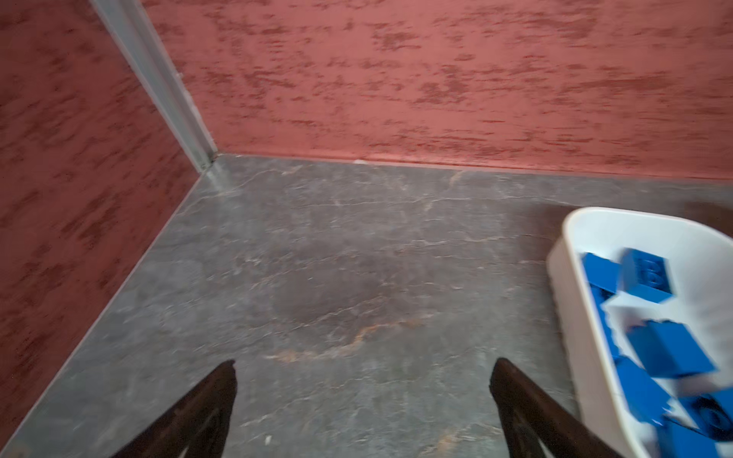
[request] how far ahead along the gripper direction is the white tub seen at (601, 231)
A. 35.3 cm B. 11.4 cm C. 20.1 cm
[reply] C
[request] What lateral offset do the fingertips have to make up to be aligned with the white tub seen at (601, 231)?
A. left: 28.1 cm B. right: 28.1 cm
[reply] B
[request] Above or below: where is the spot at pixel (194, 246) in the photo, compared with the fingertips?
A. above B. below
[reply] A
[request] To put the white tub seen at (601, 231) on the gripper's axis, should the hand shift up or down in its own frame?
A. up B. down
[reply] B
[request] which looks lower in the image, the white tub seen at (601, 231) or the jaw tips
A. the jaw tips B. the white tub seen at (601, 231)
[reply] A
